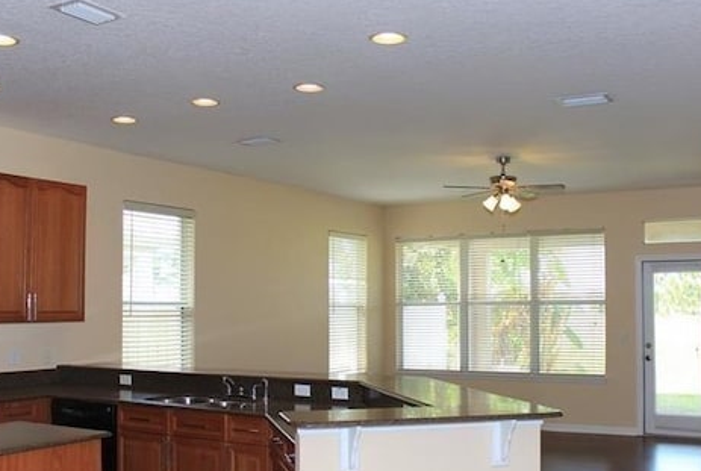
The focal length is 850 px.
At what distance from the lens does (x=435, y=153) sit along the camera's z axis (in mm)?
7188

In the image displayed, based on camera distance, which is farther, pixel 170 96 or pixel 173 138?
pixel 173 138

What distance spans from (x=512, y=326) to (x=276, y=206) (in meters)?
3.29

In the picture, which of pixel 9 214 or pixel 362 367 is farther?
pixel 362 367

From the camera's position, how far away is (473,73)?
15.2 feet

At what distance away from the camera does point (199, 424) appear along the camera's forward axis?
199 inches

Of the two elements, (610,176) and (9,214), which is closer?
(9,214)

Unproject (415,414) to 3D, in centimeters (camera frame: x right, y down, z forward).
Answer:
(29, 79, 372)

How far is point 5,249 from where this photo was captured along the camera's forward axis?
577cm

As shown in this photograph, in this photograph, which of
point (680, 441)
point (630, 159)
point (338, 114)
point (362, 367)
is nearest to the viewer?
point (338, 114)

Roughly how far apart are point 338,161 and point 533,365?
400cm

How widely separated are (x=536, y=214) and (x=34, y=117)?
612 centimetres

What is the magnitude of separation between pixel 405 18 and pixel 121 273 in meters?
4.13

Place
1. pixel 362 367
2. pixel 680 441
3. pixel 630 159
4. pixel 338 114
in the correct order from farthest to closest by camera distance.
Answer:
1. pixel 362 367
2. pixel 680 441
3. pixel 630 159
4. pixel 338 114

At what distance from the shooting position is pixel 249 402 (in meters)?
5.39

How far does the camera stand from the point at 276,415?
14.8 feet

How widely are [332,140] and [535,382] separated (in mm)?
4775

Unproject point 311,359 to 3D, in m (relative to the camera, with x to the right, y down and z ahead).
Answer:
(-0.44, 1.39, 9.46)

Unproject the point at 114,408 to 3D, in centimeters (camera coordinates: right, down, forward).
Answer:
(-152, 111, 548)

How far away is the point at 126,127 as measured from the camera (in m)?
6.15

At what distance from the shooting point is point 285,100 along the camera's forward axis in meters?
5.30

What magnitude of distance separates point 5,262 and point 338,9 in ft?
10.9

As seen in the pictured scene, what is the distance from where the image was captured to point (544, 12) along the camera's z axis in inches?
144
